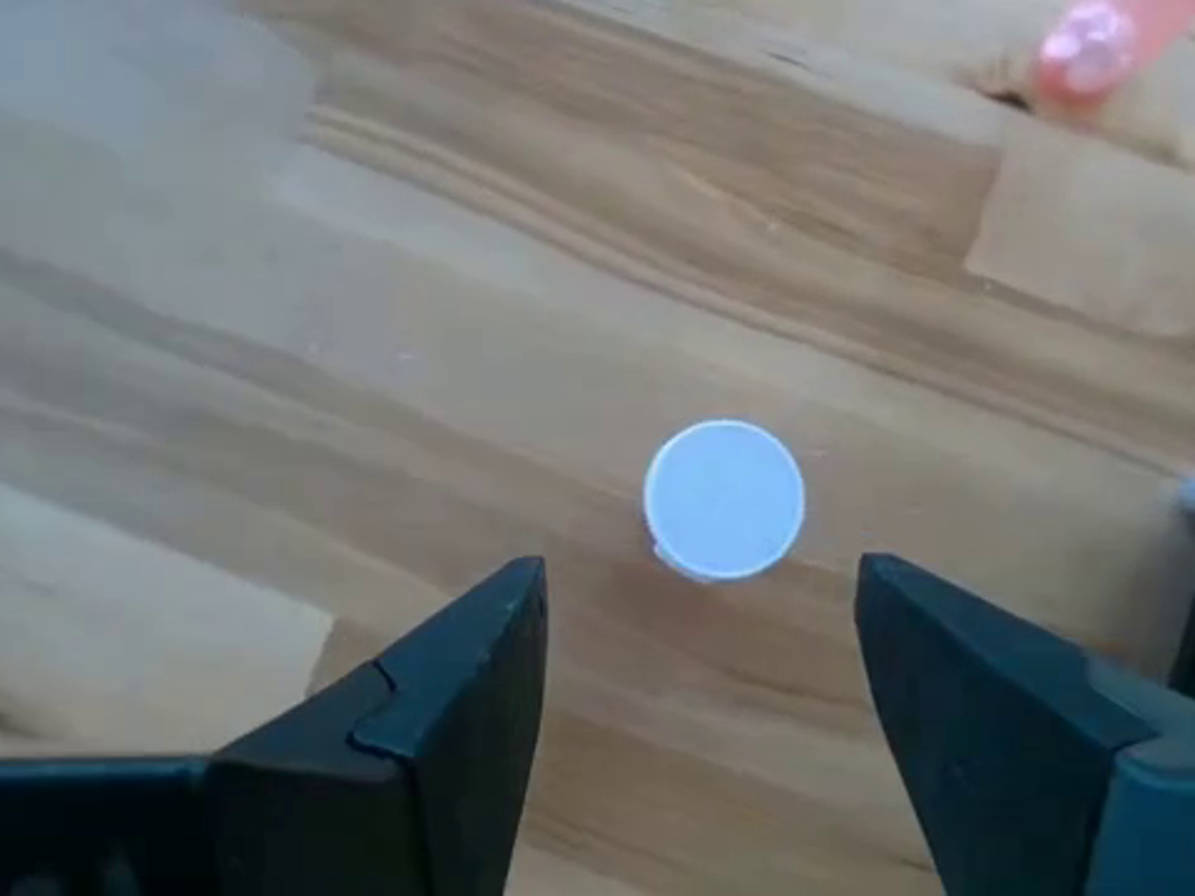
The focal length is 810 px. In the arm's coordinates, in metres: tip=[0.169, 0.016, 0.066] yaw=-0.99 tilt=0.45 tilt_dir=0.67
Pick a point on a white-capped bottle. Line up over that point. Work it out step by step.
White-capped bottle: at (725, 501)
Going straight down, the gripper lands at: (709, 577)
Error right in the image ≈ 0.002 m
Error up in the image ≈ 0.012 m
Image right, in the arm's axes = (cos(yaw), sin(yaw)) = (cos(-0.99), sin(-0.99)) = (0.549, -0.836)
Image up, in the arm's axes = (-sin(yaw), cos(yaw)) = (0.836, 0.549)
Move = error right × image right + error up × image up = 0.002 × (0.549, -0.836) + 0.012 × (0.836, 0.549) = (0.011, 0.005) m
Goal = tip + move = (0.169, 0.016) + (0.011, 0.005) = (0.180, 0.021) m
Distance to move = √(0.011² + 0.005²) = 0.012 m
Lined up to begin with (within 0.02 m)? 0.012 < 0.02, so yes
